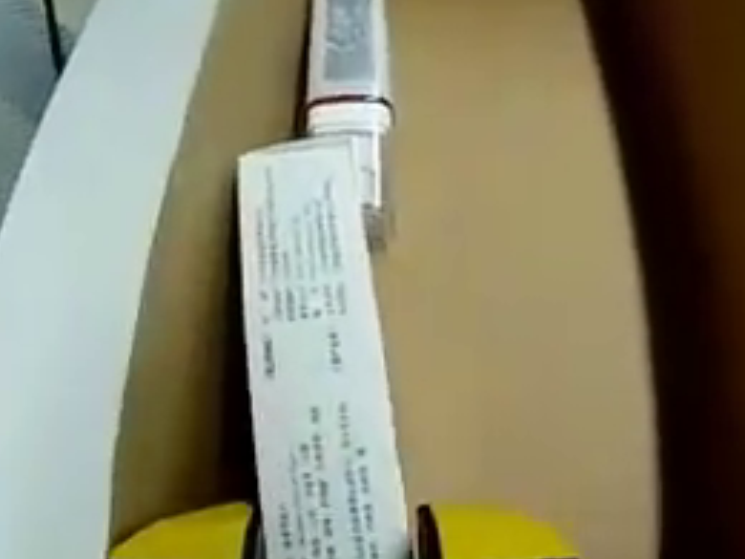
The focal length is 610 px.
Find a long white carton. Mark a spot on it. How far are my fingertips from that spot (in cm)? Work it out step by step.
Where the fingertips would meet: at (391, 489), depth ≈ 12.8 cm
Long white carton: at (333, 511), depth ≈ 10.2 cm
Ahead = object depth - fingertip depth = 10.2 - 12.8 = -2.6 cm
Right of the fingertips ≈ -1.3 cm
Down from the fingertips ≈ -0.7 cm
Straight-line distance = √(ahead² + right² + down²) = √((-2.6)² + (-1.3)² + (-0.7)²) = 3.0 cm
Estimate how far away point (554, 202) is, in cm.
19.8
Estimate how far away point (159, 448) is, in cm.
10.4
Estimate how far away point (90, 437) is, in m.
0.175
